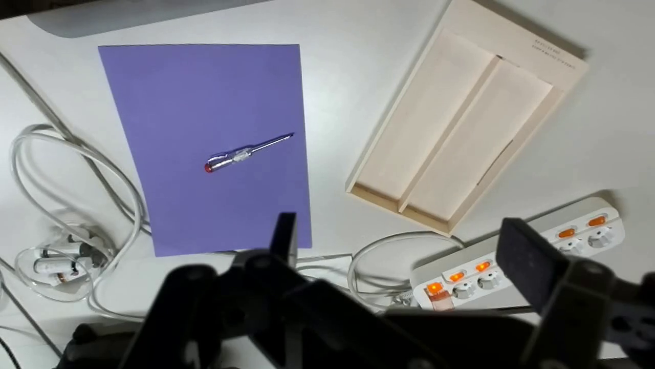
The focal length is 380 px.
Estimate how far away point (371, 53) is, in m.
0.472
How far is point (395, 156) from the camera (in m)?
0.539
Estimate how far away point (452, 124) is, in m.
0.505
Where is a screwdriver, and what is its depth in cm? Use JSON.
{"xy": [221, 159], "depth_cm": 55.2}
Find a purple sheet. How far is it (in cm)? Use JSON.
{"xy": [208, 98], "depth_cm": 50.7}
